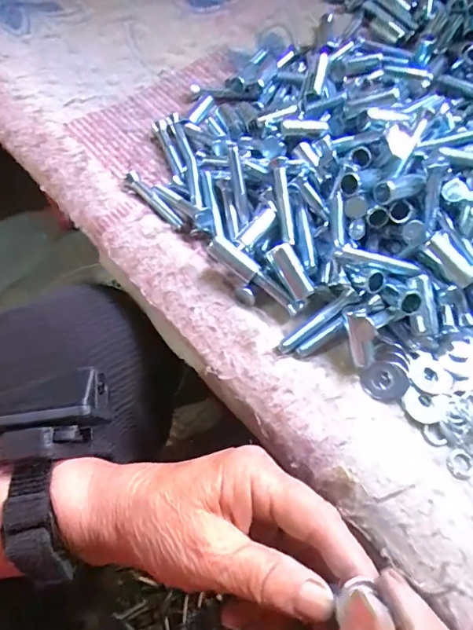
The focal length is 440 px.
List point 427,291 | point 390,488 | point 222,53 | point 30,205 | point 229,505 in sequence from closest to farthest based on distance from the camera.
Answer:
point 229,505 < point 390,488 < point 427,291 < point 222,53 < point 30,205

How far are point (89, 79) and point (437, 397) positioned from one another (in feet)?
1.131

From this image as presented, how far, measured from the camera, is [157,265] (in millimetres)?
284

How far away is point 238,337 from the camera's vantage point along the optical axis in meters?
0.263

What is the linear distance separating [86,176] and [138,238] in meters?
0.067

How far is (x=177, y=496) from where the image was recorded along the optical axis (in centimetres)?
19.4

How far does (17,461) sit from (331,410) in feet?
0.535

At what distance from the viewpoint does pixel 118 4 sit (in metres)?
0.379

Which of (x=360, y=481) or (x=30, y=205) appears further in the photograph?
(x=30, y=205)

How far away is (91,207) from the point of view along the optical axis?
0.988 ft

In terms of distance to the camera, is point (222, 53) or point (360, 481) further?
point (222, 53)

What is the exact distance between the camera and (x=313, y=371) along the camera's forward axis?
0.834 ft

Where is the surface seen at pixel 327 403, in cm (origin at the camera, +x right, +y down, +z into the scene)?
(5.1, 4.9, 24.5)

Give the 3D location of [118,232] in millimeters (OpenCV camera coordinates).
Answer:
(-79, -55, 293)

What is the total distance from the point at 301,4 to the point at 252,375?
363mm

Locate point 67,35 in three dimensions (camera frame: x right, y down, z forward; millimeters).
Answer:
(-137, -227, 358)

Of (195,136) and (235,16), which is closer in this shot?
(195,136)

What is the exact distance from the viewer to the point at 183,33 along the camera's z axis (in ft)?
1.202

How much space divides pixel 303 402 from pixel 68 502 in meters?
0.128

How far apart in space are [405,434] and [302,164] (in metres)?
0.173

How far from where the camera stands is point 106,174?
31.3cm

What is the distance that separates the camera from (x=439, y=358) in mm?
258

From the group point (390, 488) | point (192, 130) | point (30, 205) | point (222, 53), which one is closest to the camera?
point (390, 488)
